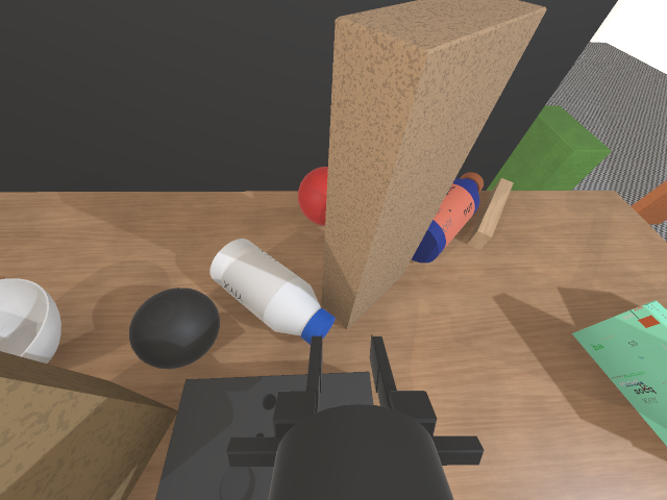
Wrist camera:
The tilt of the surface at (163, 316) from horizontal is 9°.
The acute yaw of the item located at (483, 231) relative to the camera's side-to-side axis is 56°.
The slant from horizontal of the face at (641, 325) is 90°.
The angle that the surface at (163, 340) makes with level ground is 38°.
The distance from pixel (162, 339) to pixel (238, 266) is 7.4 cm.
